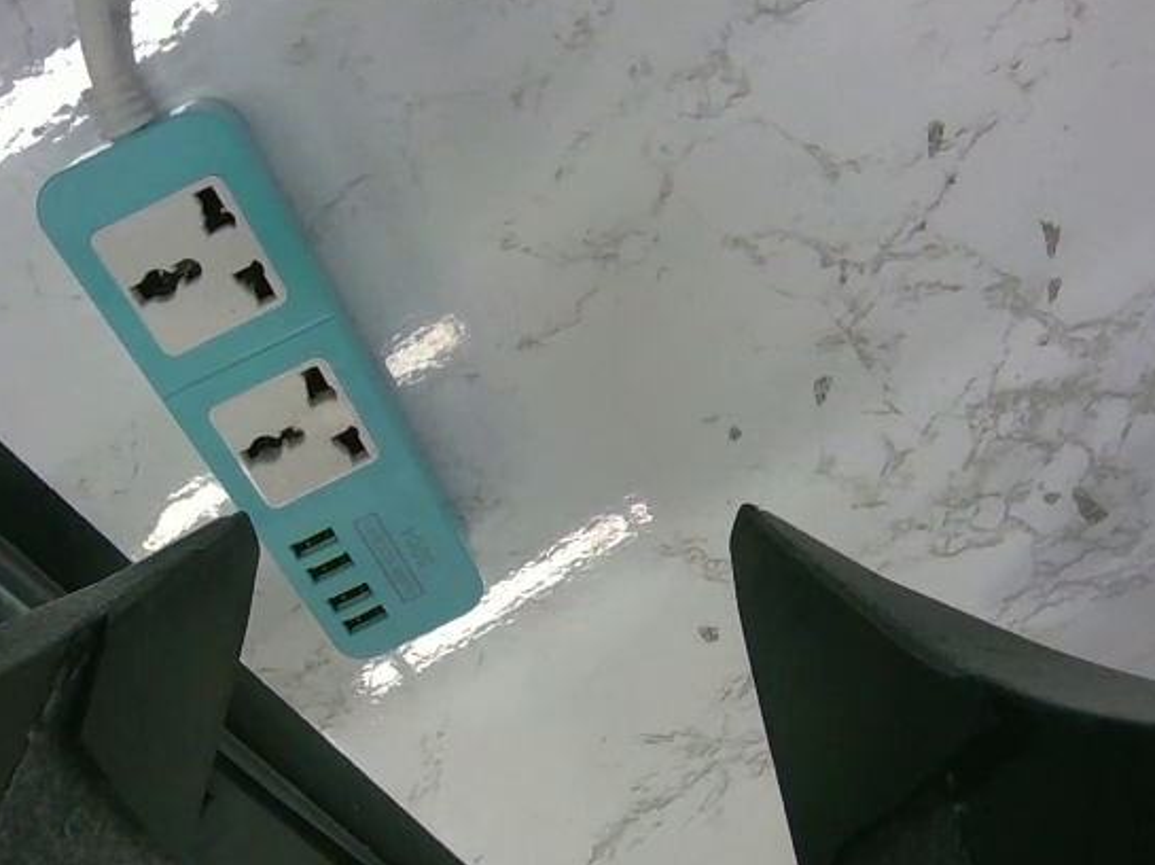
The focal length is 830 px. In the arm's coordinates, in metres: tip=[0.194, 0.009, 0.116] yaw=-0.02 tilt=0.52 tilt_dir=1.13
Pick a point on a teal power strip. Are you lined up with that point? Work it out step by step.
Teal power strip: at (179, 236)
Where the gripper would land: (408, 351)
Error right in the image ≈ -0.055 m
Error up in the image ≈ 0.042 m
Image right, in the arm's axes = (cos(yaw), sin(yaw)) = (cos(-0.02), sin(-0.02)) = (1.000, -0.020)
Image up, in the arm's axes = (-sin(yaw), cos(yaw)) = (0.020, 1.000)
Move = error right × image right + error up × image up = -0.055 × (1.000, -0.020) + 0.042 × (0.020, 1.000) = (-0.054, 0.043) m
Goal = tip + move = (0.194, 0.009) + (-0.054, 0.043) = (0.140, 0.052) m
Distance to move = √((-0.054)² + 0.043²) = 0.069 m
Lined up (within 0.02 m)? 0.069 ≥ 0.02, so no
